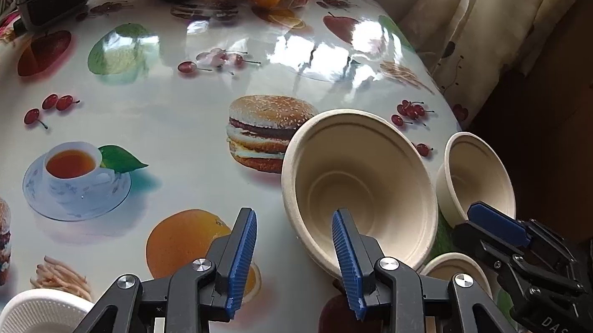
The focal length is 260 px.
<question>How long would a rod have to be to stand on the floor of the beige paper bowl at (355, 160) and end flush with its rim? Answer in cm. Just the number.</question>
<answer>4.7</answer>
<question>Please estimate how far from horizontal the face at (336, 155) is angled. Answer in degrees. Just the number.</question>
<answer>59</answer>
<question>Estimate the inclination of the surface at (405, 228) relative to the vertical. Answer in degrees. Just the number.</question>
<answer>23</answer>
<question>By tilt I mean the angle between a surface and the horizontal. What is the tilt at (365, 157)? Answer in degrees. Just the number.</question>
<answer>59</answer>
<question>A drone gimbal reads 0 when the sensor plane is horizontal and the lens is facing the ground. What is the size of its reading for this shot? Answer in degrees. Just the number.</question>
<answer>33</answer>
